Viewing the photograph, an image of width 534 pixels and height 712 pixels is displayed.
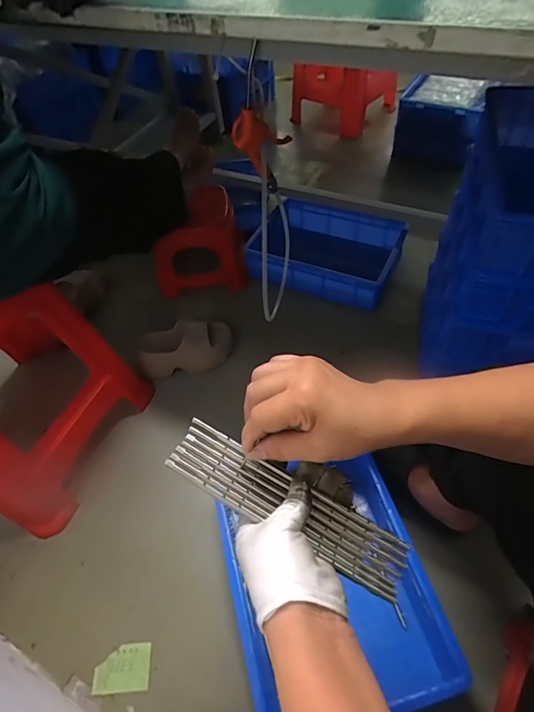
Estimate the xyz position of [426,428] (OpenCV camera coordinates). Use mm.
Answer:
(124, 56, 319)

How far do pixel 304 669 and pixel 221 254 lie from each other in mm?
1047

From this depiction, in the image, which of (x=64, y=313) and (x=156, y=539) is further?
(x=156, y=539)

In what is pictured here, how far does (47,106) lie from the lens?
171.2 centimetres

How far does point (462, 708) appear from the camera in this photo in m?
0.63

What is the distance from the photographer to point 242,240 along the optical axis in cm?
119.5

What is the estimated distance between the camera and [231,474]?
0.35 m

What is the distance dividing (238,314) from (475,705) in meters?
0.88

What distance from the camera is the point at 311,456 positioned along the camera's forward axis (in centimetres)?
31.1

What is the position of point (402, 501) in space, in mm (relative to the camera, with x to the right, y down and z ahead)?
(258, 278, 784)

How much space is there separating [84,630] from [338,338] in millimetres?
785

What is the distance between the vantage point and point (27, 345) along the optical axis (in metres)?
1.02

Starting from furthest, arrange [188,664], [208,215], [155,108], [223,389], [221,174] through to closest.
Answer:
[155,108] → [221,174] → [208,215] → [223,389] → [188,664]

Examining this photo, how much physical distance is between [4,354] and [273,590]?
1075 millimetres

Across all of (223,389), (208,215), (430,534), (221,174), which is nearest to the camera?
(430,534)

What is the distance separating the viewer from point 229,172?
4.449ft

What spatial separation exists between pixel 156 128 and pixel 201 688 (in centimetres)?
176.8

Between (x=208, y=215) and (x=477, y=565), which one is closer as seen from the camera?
(x=477, y=565)

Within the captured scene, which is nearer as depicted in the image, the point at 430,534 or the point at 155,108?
the point at 430,534

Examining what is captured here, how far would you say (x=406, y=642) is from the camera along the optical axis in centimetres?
67.9

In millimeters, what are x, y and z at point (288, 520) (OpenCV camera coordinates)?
(16, 125, 312)

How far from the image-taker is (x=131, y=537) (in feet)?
2.66

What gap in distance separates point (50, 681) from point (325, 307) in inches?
35.89
